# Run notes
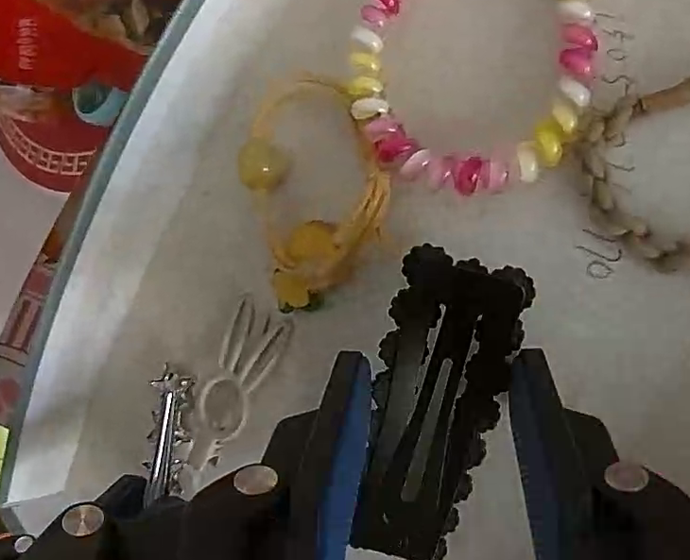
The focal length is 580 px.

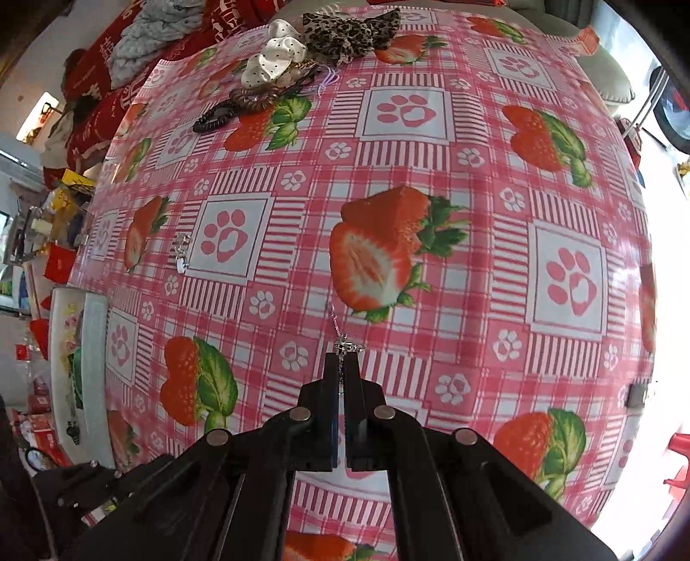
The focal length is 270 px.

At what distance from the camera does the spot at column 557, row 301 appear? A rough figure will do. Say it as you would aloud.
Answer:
Twelve centimetres
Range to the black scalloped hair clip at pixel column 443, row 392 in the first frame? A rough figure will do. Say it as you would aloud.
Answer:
Thirteen centimetres
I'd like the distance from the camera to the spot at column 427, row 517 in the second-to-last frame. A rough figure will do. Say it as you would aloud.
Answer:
Thirteen centimetres
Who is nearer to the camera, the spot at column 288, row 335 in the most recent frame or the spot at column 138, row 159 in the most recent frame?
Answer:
The spot at column 288, row 335 in the most recent frame
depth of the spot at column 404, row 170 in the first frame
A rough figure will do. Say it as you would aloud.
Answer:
Fourteen centimetres
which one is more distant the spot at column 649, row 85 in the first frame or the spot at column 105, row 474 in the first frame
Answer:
The spot at column 105, row 474 in the first frame
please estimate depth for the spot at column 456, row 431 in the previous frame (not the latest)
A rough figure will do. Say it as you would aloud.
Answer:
Thirteen centimetres
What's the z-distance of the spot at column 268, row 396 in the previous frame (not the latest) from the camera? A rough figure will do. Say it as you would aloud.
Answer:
Sixteen centimetres
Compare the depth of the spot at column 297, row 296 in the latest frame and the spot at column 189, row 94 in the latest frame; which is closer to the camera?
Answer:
The spot at column 297, row 296 in the latest frame
